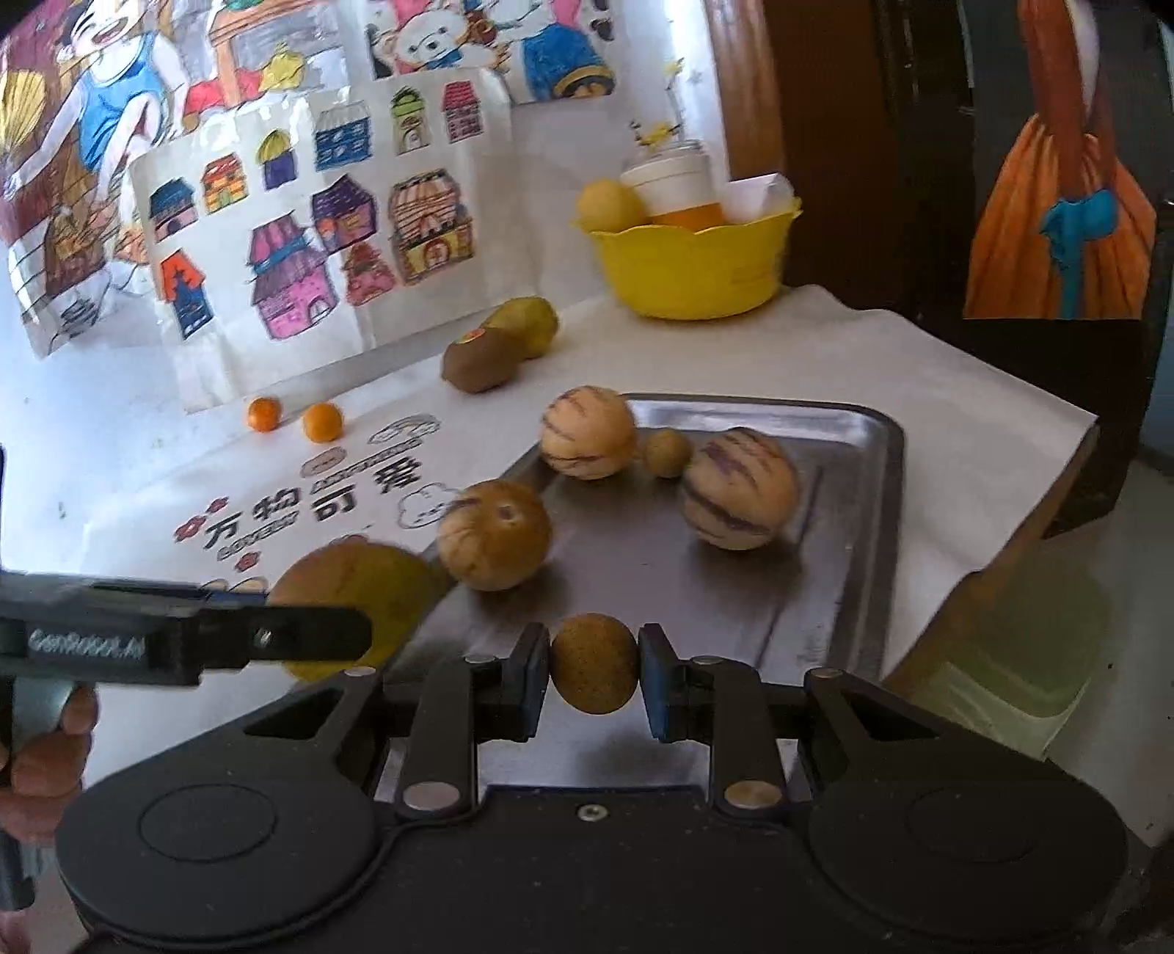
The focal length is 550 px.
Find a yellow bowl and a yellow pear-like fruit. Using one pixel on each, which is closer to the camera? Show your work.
Yellow bowl: at (674, 273), depth ≈ 42.2 cm
Yellow pear-like fruit: at (739, 488), depth ≈ 20.5 cm
Depths: 20.5 < 42.2
Closer: yellow pear-like fruit
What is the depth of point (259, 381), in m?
0.42
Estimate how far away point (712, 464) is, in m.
0.21
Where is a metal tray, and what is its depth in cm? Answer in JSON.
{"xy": [805, 601], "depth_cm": 20.3}
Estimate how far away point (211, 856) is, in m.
0.04
